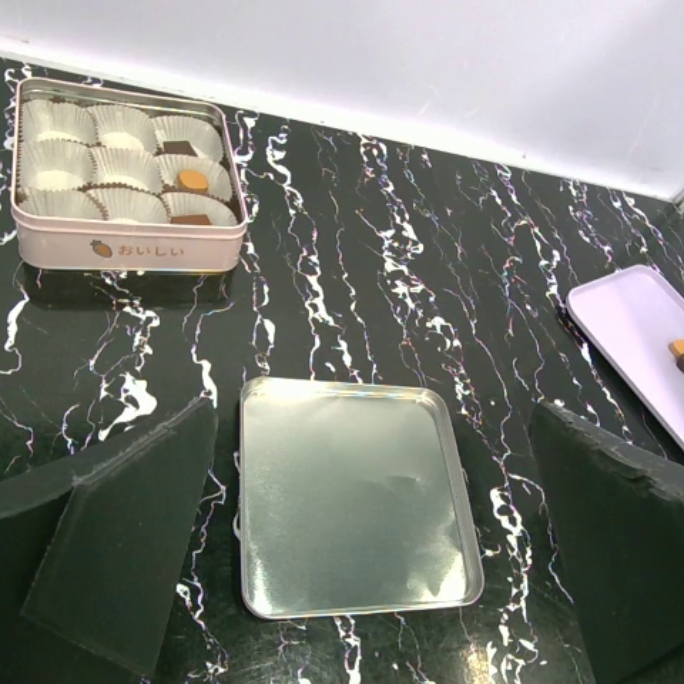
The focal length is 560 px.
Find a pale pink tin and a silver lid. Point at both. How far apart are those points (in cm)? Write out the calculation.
Pale pink tin: at (123, 250), depth ≈ 46.3 cm
Silver lid: at (351, 499), depth ≈ 43.4 cm
Offset across the image ≈ 27.8 cm
Depth offset = 46.3 - 43.4 = 2.9 cm
Distance = sqrt(offset across the image^2 + depth offset^2) = sqrt(27.8^2 + 2.9^2) = 28.0 cm
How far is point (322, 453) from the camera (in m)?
0.448
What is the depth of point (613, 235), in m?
0.832
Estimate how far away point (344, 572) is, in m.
0.400
